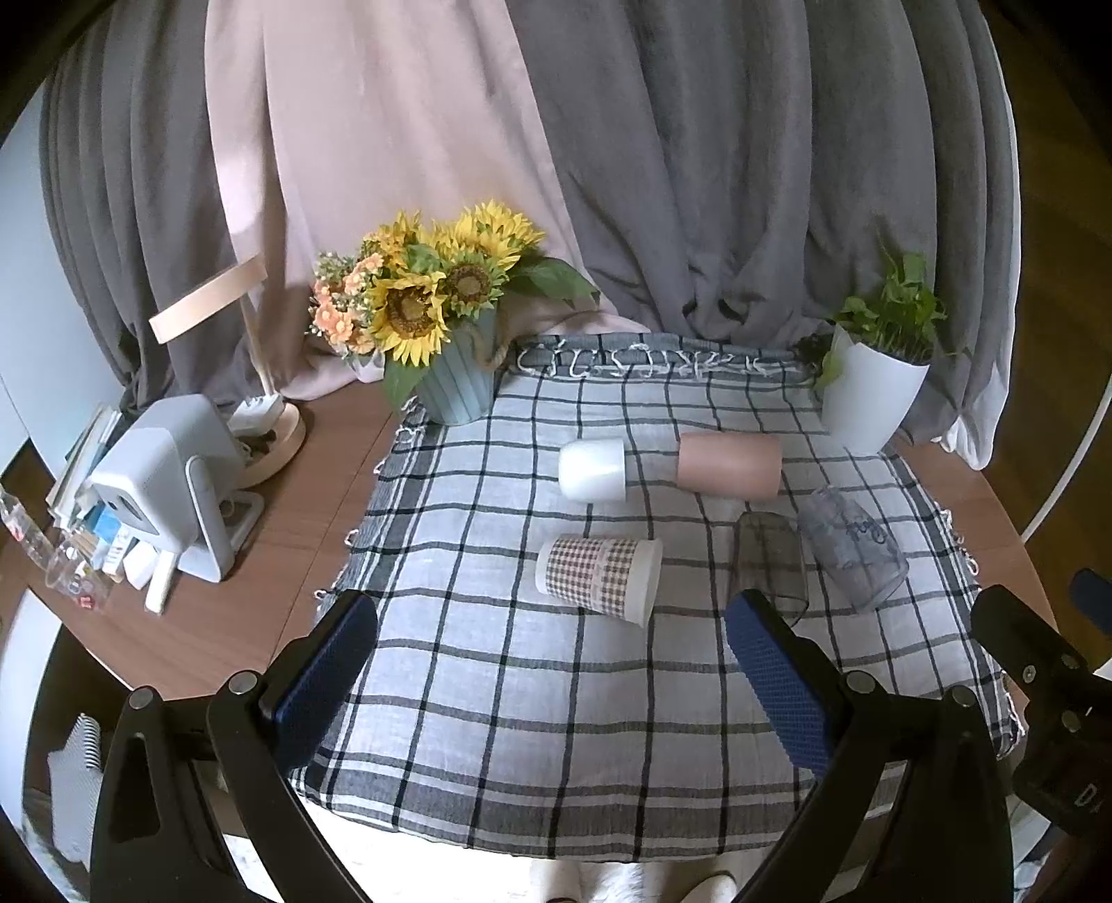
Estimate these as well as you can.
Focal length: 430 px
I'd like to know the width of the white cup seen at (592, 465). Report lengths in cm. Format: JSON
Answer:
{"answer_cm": 6.4}
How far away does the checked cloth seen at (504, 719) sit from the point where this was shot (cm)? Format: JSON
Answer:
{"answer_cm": 28.9}
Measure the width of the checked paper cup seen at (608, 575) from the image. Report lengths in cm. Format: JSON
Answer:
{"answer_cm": 5.8}
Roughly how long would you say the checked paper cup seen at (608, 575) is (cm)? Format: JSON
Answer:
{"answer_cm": 9.7}
